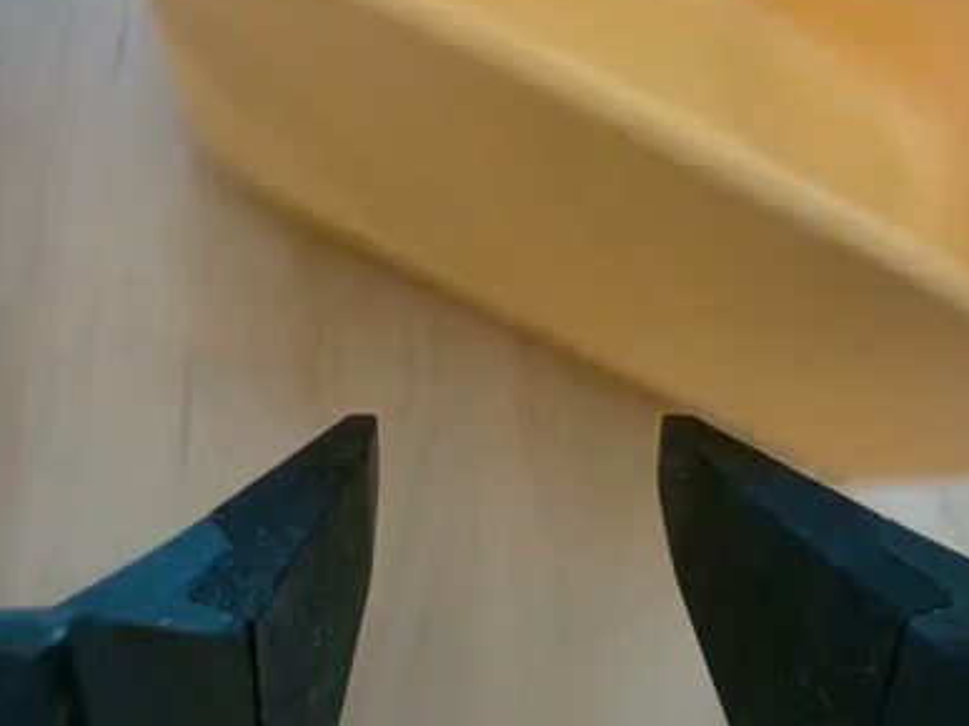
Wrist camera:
To widen the gripper's gap from the orange-yellow tray at (682, 171), is a move to the left or to the right needed?
left
Gripper should close in on the orange-yellow tray at (682, 171). Down or up in the image?
up
